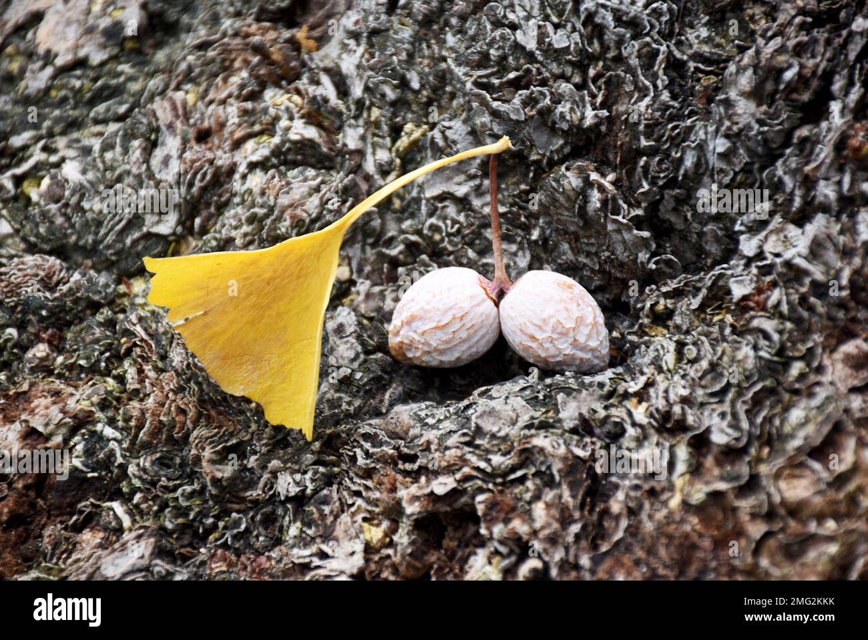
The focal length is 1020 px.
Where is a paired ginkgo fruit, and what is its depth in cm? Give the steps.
Pixel: (497, 308)
Endpoints: (396, 308), (604, 322)
Apparent size = √((604 - 396)² + (322 - 308)²) = 208 px
True size ≈ 4.3 cm
Distance from the camera = focal length × true size / apparent size = 1020 × 4.3 / 208 = 21.1 cm
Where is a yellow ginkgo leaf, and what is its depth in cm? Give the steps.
Pixel: (266, 309)
Endpoints: (204, 364), (506, 137)
Apparent size = √((506 - 204)² + (364 - 137)²) = 378 px
True size ≈ 7.9 cm
Distance from the camera = focal length × true size / apparent size = 1020 × 7.9 / 378 = 21.3 cm
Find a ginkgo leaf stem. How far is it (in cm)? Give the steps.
Pixel: (418, 174)
Endpoints: (335, 222), (507, 137)
Apparent size = √((507 - 335)² + (222 - 137)²) = 192 px
True size ≈ 4.1 cm
Distance from the camera = focal length × true size / apparent size = 1020 × 4.1 / 192 = 21.8 cm
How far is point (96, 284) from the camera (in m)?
0.244
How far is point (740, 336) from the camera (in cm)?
19.5
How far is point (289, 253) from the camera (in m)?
0.215
